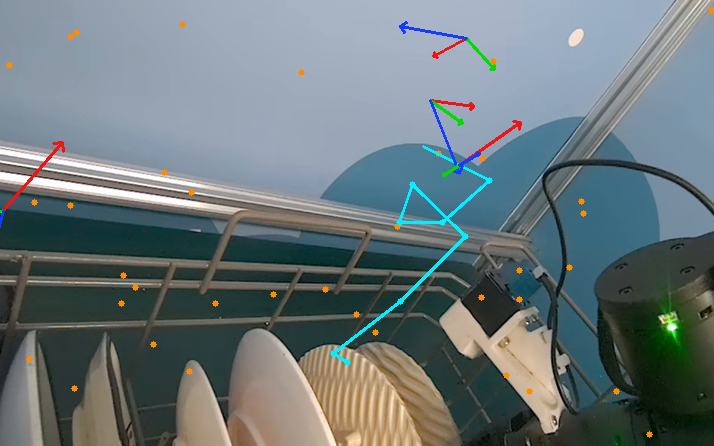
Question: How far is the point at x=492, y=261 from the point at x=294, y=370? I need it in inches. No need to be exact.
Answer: 28

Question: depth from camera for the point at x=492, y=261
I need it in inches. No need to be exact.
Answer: 37

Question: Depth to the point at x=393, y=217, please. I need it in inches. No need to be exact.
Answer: 30

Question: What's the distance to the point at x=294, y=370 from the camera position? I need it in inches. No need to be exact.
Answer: 11

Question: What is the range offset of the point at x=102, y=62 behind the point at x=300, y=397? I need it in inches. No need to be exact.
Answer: 9

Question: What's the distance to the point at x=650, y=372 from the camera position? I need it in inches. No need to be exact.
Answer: 9

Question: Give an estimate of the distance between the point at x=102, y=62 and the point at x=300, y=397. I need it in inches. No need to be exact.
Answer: 15

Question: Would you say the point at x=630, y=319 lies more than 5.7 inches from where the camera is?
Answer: yes

